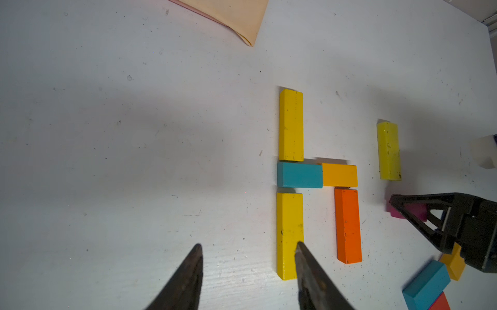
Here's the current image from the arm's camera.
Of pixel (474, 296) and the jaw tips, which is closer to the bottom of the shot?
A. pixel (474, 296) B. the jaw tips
A.
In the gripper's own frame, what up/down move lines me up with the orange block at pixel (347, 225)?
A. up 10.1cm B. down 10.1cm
B.
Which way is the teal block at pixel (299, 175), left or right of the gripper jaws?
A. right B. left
A.
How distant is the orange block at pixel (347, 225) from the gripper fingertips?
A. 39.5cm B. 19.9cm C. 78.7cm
B.
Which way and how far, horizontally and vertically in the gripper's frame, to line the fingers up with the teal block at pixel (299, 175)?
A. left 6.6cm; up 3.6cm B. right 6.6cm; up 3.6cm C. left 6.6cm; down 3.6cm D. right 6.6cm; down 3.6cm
D.
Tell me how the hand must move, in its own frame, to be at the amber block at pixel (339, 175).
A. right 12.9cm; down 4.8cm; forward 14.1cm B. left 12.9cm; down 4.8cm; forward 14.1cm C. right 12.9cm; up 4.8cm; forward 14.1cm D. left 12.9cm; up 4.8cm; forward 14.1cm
A.
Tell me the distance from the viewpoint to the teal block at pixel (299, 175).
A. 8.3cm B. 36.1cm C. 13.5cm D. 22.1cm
D.
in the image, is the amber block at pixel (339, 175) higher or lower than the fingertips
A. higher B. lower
A.
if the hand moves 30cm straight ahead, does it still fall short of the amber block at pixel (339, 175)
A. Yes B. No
B.
